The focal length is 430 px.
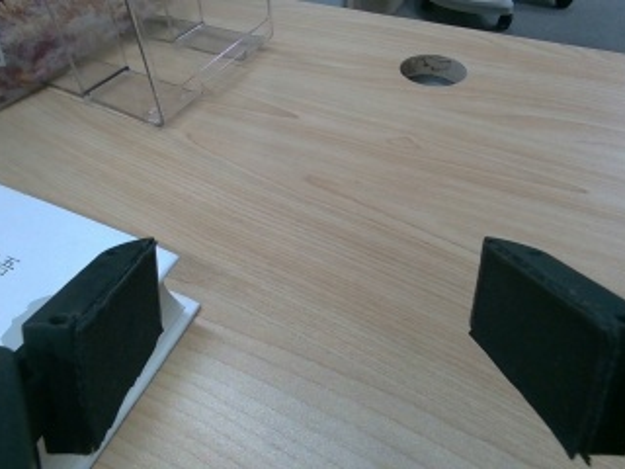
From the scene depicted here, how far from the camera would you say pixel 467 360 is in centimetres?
17.5

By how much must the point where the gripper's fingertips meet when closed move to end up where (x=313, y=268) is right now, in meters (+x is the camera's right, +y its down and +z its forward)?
(0.000, 0.010, 0.092)

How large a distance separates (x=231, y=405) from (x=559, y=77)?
1.058ft

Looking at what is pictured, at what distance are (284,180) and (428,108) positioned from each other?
0.397 ft

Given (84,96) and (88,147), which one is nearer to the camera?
(88,147)

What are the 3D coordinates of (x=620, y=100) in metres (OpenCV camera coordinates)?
(0.207, -0.091, 0.302)

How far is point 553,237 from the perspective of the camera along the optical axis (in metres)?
0.219

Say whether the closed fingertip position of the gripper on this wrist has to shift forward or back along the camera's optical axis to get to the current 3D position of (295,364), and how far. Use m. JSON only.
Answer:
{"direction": "forward", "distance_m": 0.060}

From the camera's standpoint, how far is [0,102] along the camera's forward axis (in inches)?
11.66

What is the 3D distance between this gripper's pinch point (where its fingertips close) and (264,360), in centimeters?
7.9

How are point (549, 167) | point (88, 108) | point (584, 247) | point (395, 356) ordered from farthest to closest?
point (88, 108) > point (549, 167) > point (584, 247) > point (395, 356)

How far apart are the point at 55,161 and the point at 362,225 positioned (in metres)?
0.199

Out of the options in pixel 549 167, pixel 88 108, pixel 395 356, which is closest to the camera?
pixel 395 356

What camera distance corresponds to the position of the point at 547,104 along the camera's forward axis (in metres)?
0.300

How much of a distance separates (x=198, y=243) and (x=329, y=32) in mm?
259

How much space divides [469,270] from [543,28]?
74.60 inches

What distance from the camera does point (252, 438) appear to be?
153 millimetres

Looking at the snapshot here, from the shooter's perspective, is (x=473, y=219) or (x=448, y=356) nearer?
(x=448, y=356)

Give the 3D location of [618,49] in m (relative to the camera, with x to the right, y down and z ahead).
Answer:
(1.084, -0.659, 1.591)

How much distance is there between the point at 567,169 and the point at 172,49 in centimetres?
31.4

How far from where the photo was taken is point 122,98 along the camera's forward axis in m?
0.304

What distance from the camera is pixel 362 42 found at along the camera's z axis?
0.366m

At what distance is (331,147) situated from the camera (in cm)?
26.9

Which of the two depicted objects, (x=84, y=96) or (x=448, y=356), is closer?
(x=448, y=356)

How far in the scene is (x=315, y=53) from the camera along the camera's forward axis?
1.158 feet

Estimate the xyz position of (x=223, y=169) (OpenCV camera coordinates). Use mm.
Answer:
(-54, -40, 254)

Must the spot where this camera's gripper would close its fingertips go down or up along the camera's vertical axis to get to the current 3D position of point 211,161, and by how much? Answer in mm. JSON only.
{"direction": "up", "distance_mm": 52}
